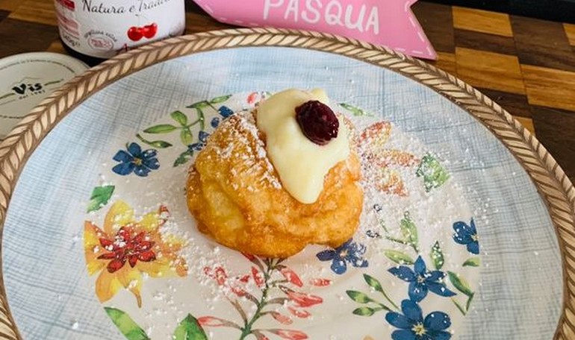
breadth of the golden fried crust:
0.078 metres
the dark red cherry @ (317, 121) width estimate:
0.020 metres
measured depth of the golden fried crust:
0.432 metres
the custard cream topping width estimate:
0.036 metres
